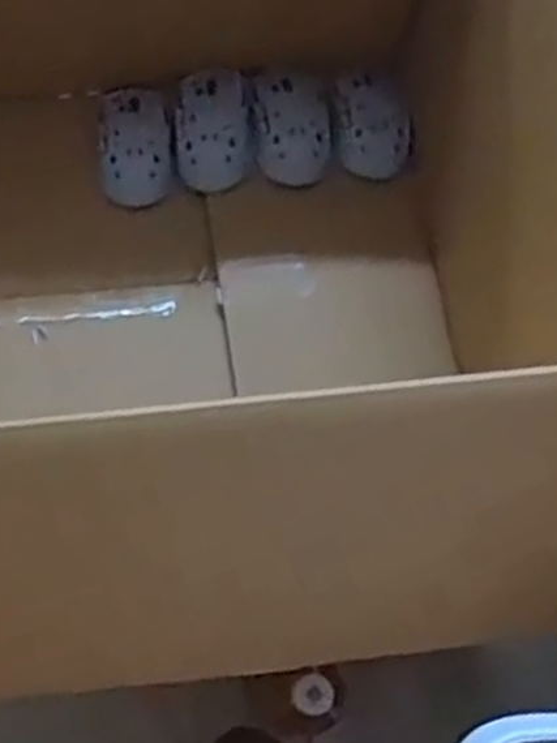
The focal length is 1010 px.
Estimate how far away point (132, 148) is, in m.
0.80
